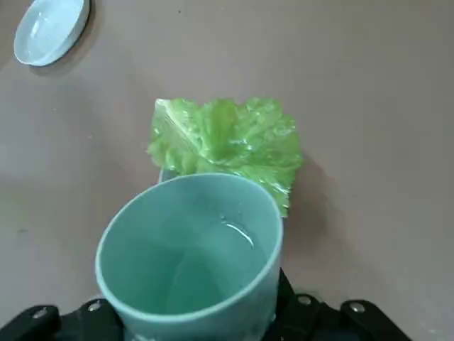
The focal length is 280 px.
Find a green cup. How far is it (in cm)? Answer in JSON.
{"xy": [190, 256], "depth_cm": 15.3}
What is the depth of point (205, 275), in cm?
15.6
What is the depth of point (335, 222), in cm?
24.3
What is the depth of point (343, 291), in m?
0.226
